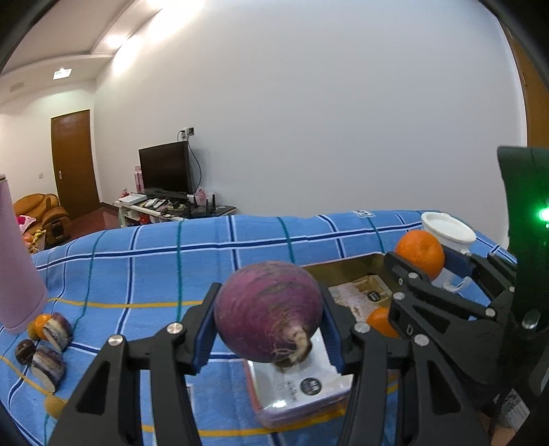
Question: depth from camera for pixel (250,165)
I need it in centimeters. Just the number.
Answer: 139.2

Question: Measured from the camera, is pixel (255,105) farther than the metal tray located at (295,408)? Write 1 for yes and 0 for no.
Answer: 1

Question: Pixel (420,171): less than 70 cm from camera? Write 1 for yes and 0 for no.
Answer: 0

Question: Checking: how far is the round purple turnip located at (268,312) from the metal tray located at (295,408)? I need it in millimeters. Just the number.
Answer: 79

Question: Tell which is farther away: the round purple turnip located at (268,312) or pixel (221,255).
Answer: pixel (221,255)

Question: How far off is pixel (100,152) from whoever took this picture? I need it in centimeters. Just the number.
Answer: 262.7

